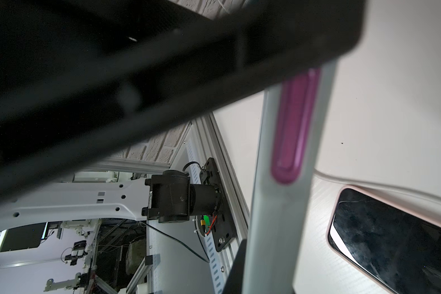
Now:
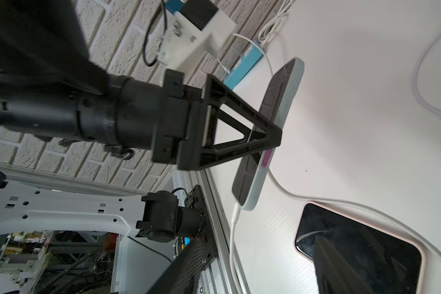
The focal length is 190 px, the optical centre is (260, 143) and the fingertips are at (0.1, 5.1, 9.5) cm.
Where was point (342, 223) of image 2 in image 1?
[398, 220]
